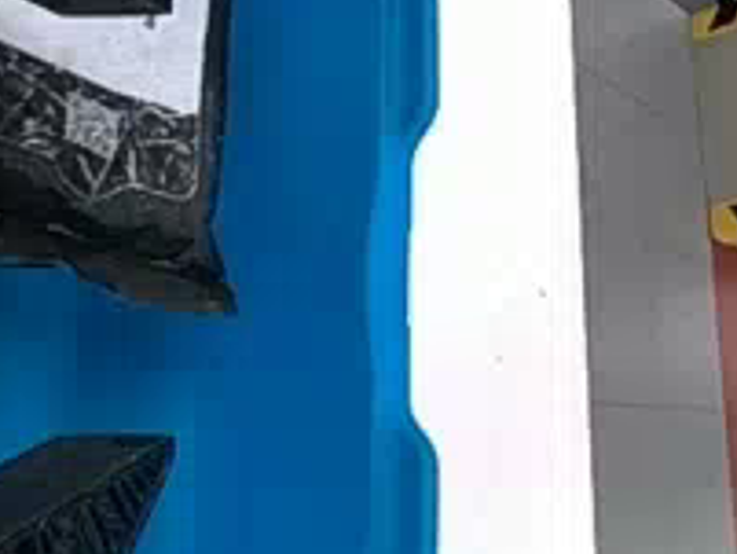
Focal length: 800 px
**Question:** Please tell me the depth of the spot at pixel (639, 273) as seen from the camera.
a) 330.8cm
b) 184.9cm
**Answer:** b

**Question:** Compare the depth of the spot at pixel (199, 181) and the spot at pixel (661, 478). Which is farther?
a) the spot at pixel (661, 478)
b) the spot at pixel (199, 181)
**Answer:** a

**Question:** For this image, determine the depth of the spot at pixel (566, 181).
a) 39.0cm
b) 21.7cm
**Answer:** a

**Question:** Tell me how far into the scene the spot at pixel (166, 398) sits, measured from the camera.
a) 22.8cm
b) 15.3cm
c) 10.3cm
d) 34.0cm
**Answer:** a

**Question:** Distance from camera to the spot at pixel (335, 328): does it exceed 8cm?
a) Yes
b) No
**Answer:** a

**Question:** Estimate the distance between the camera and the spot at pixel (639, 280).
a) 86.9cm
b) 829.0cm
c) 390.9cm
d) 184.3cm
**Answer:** d

